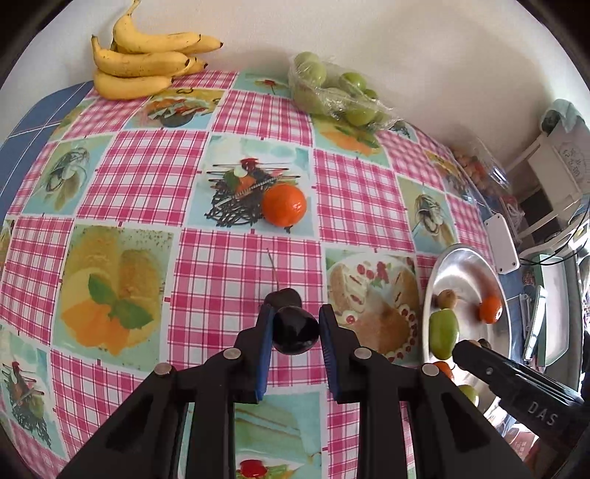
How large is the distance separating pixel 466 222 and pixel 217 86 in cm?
47.5

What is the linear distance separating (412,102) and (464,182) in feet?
0.69

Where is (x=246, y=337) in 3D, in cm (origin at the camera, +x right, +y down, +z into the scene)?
(-2.0, 3.5, 8.8)

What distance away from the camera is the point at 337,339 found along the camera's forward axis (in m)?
0.08

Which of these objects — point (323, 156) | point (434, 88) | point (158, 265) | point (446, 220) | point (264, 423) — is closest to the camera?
point (264, 423)

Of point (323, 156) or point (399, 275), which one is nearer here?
point (399, 275)

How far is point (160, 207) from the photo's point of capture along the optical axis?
17.5cm

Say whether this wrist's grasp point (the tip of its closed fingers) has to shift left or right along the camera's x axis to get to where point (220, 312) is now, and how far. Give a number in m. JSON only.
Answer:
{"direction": "left", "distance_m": 0.055}

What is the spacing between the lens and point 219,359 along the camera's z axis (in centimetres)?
7.0

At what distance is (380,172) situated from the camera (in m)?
0.28

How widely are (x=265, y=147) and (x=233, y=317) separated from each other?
0.601 ft

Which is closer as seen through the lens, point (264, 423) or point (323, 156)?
point (264, 423)

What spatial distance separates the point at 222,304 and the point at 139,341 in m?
0.07

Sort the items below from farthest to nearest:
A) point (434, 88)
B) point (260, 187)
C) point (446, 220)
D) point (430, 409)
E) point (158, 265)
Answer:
point (434, 88) > point (446, 220) > point (260, 187) > point (158, 265) > point (430, 409)

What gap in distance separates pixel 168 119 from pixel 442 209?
411 millimetres

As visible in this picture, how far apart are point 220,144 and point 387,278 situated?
0.23m

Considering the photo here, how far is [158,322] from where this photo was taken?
0.14 m

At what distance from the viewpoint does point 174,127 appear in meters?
0.21

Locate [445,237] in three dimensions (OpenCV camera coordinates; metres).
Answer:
(0.220, -0.023, 0.276)

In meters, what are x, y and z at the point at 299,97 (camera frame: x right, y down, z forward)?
(0.008, -0.219, 0.264)

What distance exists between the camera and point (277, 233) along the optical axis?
199 millimetres

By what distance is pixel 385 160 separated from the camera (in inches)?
11.39

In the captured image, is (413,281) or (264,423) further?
(413,281)

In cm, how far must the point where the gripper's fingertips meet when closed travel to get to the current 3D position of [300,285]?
5.7

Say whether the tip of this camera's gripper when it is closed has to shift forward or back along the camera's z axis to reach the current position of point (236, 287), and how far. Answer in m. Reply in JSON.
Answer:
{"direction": "forward", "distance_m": 0.041}

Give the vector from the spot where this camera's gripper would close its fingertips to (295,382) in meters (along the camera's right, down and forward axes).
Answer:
(0.001, 0.065, 0.024)

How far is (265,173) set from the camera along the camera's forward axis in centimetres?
22.1
